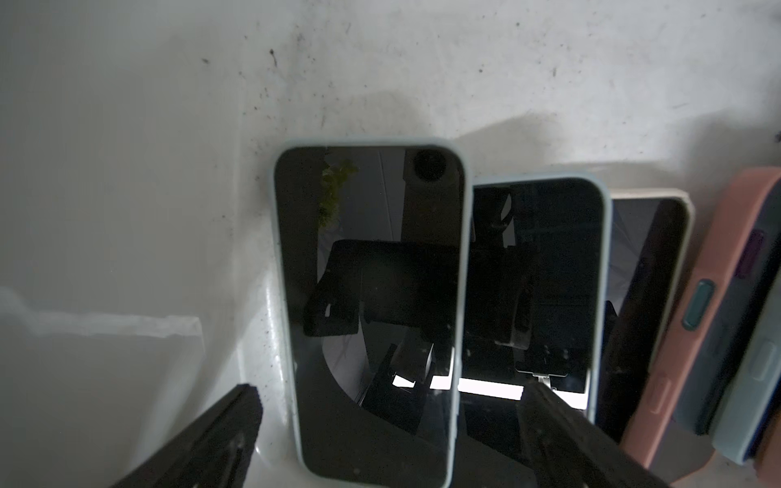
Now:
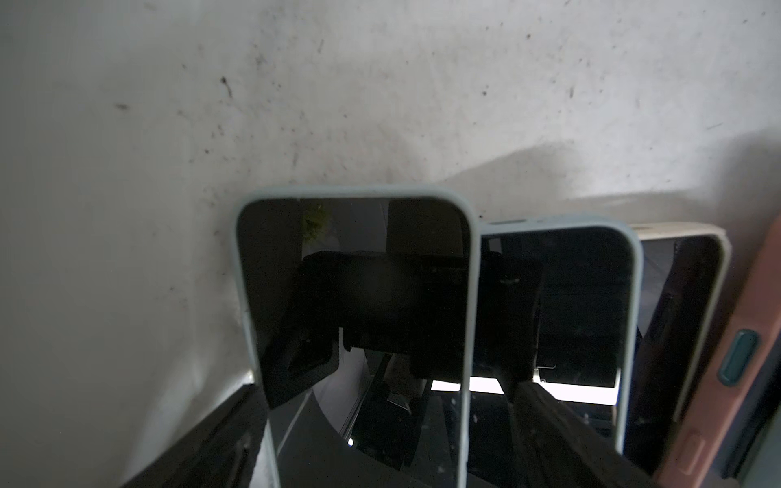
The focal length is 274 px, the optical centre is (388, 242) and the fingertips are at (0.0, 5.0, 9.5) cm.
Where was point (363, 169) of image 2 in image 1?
[378, 131]
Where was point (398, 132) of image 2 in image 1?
[408, 100]
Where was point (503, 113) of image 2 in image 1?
[496, 87]
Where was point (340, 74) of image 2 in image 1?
[362, 51]
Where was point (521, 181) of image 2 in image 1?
[511, 147]
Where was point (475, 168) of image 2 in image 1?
[472, 134]
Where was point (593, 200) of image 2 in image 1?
[574, 166]
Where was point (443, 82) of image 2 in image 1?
[447, 60]
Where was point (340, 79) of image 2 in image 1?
[362, 55]
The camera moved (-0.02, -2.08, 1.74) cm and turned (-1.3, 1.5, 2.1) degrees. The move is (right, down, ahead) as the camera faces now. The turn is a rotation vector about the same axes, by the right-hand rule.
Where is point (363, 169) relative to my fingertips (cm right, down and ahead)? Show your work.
In image 1: (378, 131)
Lens distortion: small, but non-square pixels can throw off triangulation
Estimated depth ≈ 8.8 cm
Right of the camera ≈ -0.8 cm
Down from the camera ≈ -2.2 cm
Offset = (right, down, depth) - fingertips = (-0.8, -2.2, 8.8) - (0.0, 5.0, 9.5) = (-0.8, -7.2, -0.7) cm
Between the fingers? no
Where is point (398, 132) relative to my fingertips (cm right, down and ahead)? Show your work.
In image 1: (408, 100)
Lens distortion: small
Without the rotation = (408, 100) rotated by (1.3, -1.5, -2.1) degrees = (396, 92)
Disparity in y = 92 - 132 = -40 px
Pixels from centre = 92 - 242 = -150 px
Depth = (focal length * move down - pixels from centre * move ahead) / disparity = (274 * (-2.08) - (-150) * 1.74) / (-40) = (-569.92 - (-261)) / (-40) = -308.92 / (-40) = 7.7 cm
Right of the camera ≈ 0.3 cm
Down from the camera ≈ -2.9 cm
Offset = (right, down, depth) - fingertips = (0.3, -2.9, 7.7) - (0.0, 5.0, 9.5) = (0.3, -7.9, -1.8) cm
Between the fingers? no
